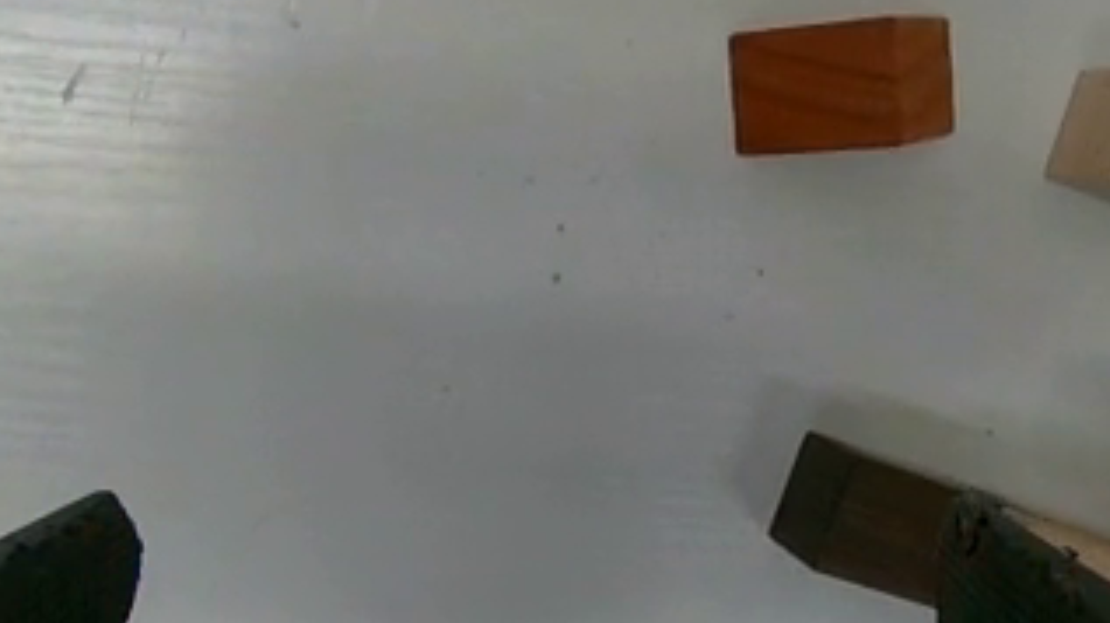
Operator: Give the true size of the brown block @ (x=856, y=85) along its longest axis. Roughly is fine. Reply in plain English.
Robot: It measures roughly 5 cm.
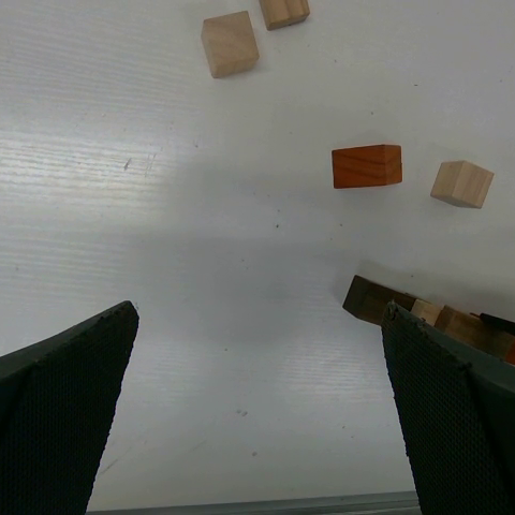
Operator: Give the true size of the cube @ (x=361, y=166) along its longest axis. Roughly is fine. Reply in plain English.
Robot: It measures roughly 6 cm.
